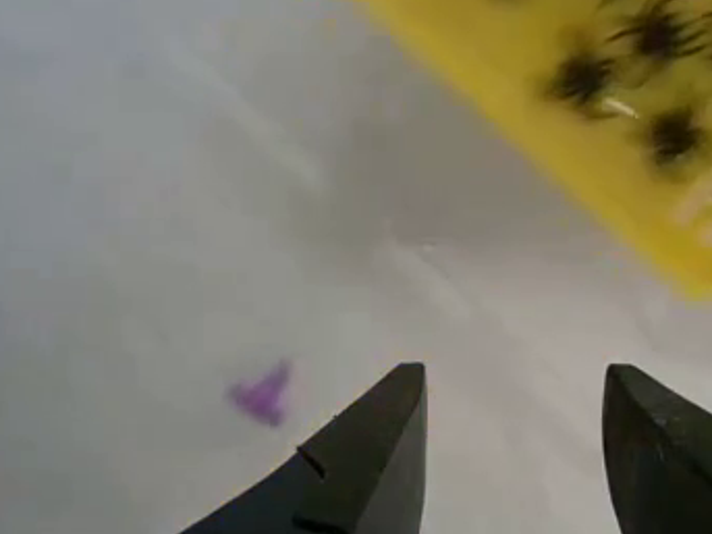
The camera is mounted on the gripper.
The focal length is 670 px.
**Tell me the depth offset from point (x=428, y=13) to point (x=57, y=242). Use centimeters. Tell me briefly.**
Point (x=57, y=242) is more remote from the camera than point (x=428, y=13) by 4.1 cm.

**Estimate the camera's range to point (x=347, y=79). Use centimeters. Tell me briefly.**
Point (x=347, y=79) is at a depth of 24.1 cm.

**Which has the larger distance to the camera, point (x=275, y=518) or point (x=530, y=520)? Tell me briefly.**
Of the two, point (x=275, y=518) and point (x=530, y=520), the farther is point (x=530, y=520).

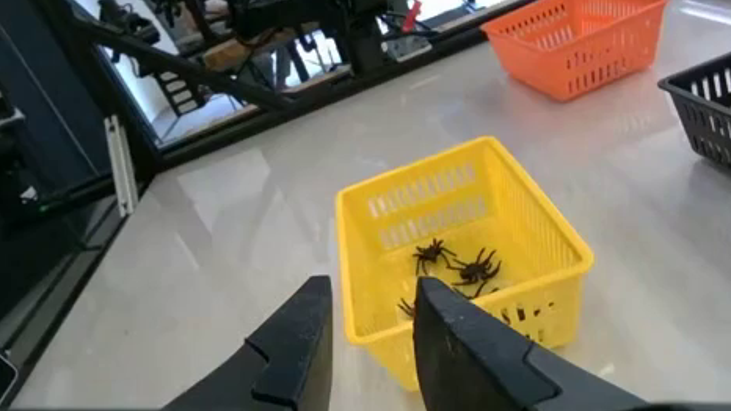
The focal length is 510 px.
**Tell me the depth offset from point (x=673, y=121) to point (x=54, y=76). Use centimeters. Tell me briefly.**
Point (x=54, y=76) is more remote from the camera than point (x=673, y=121) by 297.9 cm.

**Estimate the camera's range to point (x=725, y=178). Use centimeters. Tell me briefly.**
Point (x=725, y=178) is at a depth of 30.6 cm.

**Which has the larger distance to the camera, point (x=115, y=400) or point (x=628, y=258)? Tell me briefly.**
Of the two, point (x=115, y=400) and point (x=628, y=258), the farther is point (x=115, y=400).

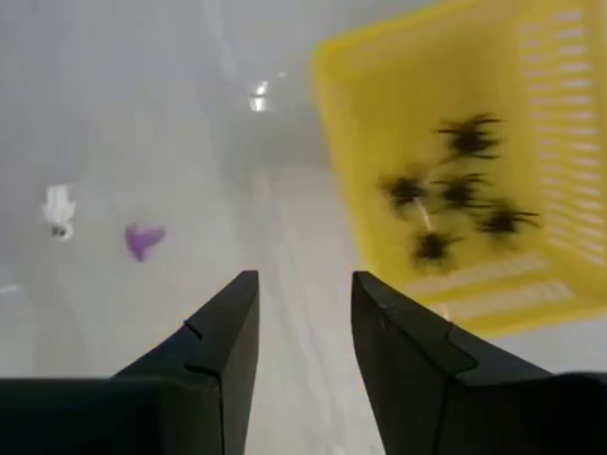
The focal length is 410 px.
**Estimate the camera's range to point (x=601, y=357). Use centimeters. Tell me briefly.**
Point (x=601, y=357) is at a depth of 26.9 cm.

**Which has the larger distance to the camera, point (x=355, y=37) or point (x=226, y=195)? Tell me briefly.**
Of the two, point (x=355, y=37) and point (x=226, y=195), the farther is point (x=226, y=195).

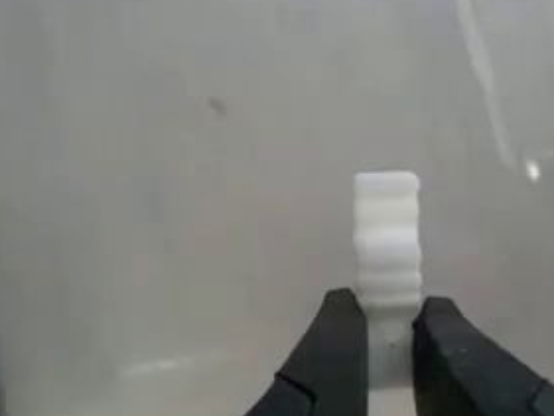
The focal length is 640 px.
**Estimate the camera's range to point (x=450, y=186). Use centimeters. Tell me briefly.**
Point (x=450, y=186) is at a depth of 11.9 cm.

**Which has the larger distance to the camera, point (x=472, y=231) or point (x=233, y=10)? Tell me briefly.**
Of the two, point (x=472, y=231) and point (x=233, y=10), the farther is point (x=233, y=10).

